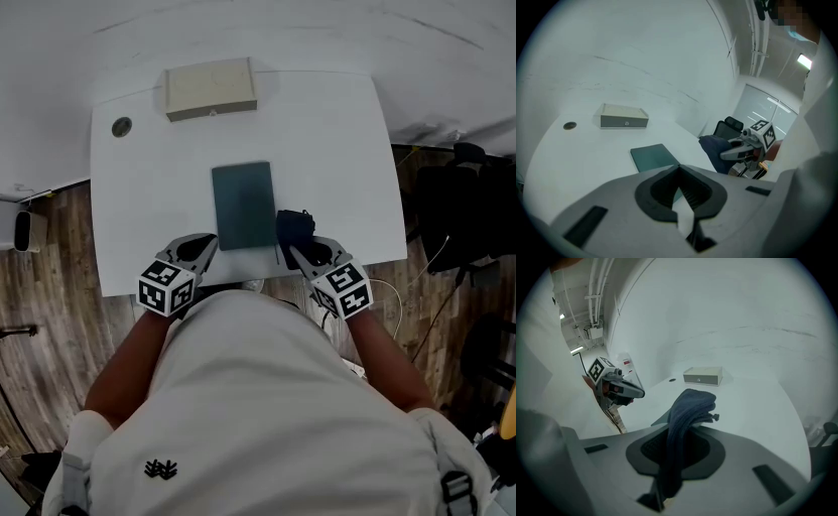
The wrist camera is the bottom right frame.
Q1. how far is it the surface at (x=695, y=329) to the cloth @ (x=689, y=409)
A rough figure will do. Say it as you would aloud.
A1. Five hundred forty millimetres.

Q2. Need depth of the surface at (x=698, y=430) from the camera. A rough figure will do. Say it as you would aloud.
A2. Eighty millimetres.

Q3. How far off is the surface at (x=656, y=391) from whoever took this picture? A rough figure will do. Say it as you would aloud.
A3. Five hundred sixteen millimetres.

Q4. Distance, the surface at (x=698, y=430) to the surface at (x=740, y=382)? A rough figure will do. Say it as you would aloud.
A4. Four hundred thirty-three millimetres.

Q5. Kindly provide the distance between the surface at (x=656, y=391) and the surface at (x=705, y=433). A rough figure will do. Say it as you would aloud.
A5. Four hundred seventy-seven millimetres.

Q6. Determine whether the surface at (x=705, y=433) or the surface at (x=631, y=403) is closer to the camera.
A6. The surface at (x=705, y=433).

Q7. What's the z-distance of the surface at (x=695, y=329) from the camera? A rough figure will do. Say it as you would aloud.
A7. Four hundred thirty millimetres.

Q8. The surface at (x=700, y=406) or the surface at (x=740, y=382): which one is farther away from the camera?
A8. The surface at (x=740, y=382).

